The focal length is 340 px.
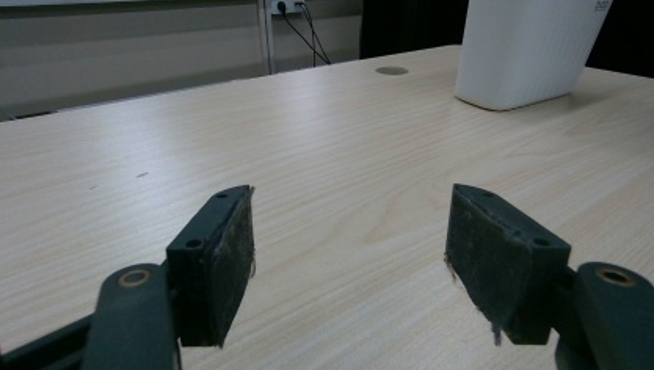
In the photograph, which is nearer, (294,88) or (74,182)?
(74,182)

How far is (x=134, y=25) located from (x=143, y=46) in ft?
0.250

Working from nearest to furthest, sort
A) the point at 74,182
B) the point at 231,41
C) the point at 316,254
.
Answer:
1. the point at 316,254
2. the point at 74,182
3. the point at 231,41

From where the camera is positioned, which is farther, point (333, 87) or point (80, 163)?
point (333, 87)

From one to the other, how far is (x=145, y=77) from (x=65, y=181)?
1331 mm

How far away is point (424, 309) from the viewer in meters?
0.152

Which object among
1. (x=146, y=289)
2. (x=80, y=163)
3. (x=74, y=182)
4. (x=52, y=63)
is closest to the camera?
(x=146, y=289)

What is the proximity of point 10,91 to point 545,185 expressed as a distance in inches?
63.33

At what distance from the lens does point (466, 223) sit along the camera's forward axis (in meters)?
0.089

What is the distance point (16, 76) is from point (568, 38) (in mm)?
1575

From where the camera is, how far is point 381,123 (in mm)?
334

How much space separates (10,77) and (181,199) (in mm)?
1421

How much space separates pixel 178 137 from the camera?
1.002 ft

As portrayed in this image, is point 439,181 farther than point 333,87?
No

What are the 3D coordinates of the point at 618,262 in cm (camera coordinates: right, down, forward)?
(15.1, 4.0, 17.6)

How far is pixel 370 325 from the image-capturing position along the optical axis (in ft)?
0.476

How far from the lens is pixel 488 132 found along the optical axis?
0.313 m

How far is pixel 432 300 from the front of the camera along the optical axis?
0.513 feet

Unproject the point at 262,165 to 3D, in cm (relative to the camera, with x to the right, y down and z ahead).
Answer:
(-5.0, -1.5, 26.3)

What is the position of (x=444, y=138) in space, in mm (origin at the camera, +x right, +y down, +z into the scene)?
(105, -41, 303)

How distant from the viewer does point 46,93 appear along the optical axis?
48.34 inches

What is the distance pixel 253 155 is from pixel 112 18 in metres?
1.326

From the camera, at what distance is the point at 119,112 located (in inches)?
14.18
